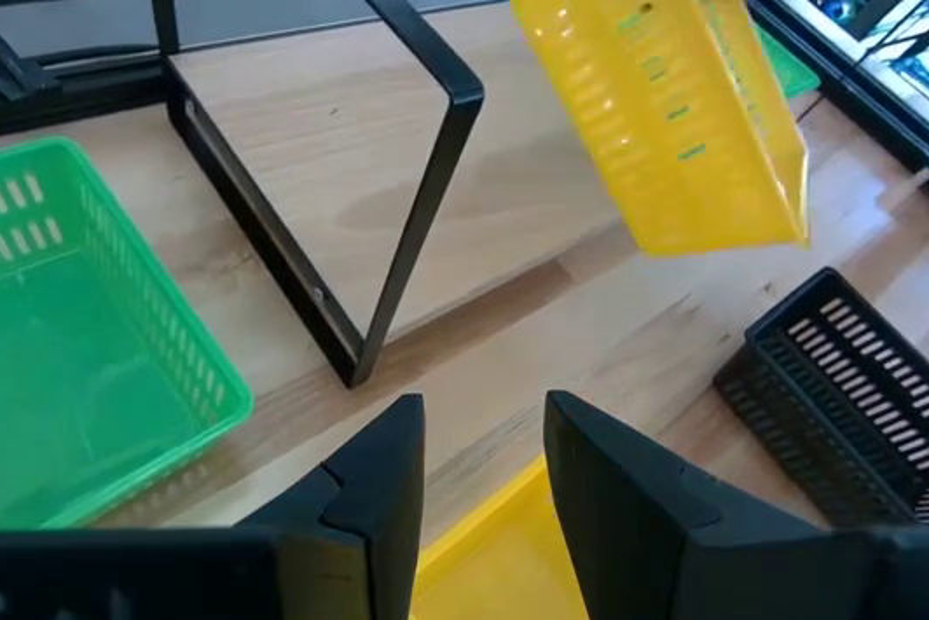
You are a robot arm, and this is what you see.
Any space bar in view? Nope.
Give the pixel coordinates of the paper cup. Not in frame.
